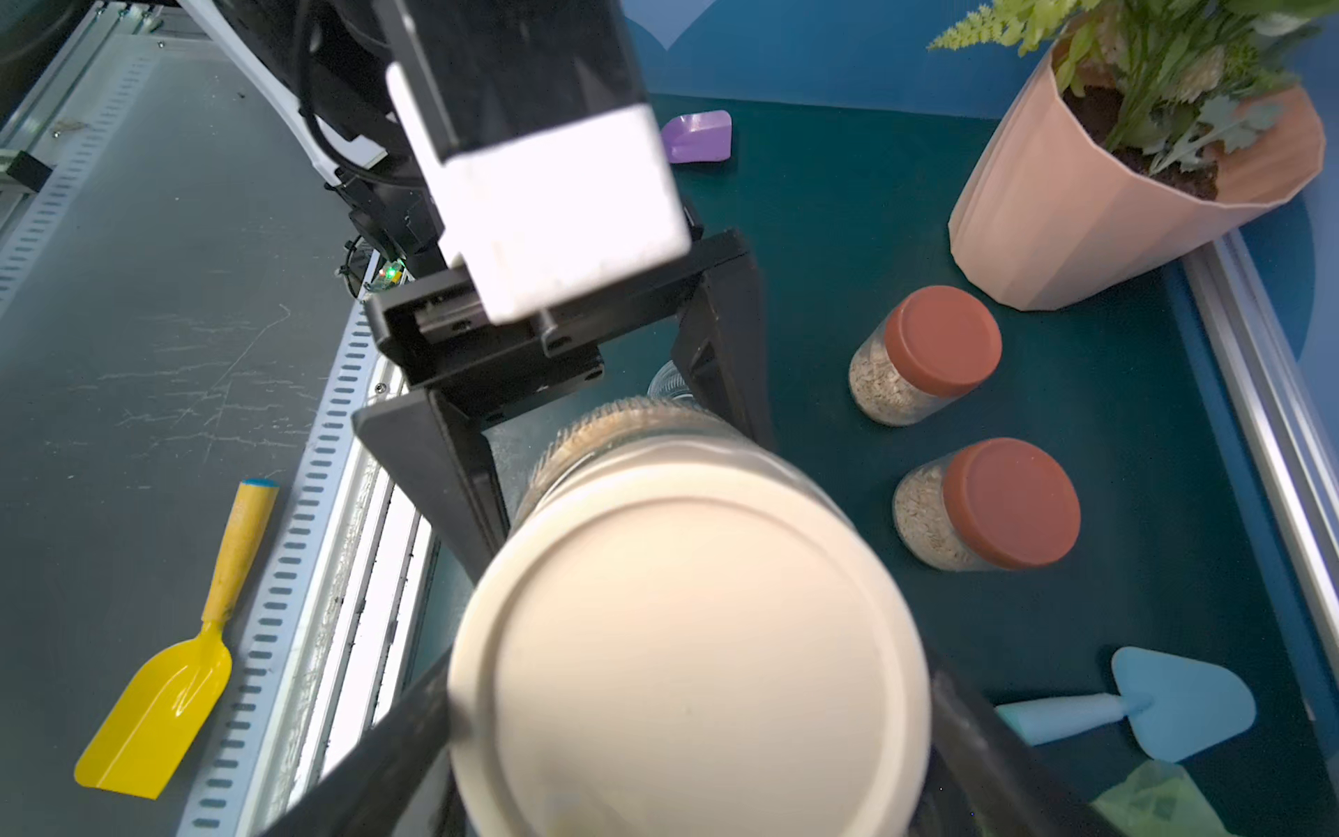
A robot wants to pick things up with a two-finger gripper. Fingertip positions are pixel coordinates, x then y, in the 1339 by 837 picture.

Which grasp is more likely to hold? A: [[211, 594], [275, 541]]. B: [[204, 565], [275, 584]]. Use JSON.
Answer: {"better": "B", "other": "finger_hits_object"}

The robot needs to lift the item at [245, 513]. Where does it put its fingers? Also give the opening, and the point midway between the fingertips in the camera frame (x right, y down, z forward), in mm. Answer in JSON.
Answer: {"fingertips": [[215, 550], [280, 568]], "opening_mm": 59, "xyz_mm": [-354, 132, 392]}

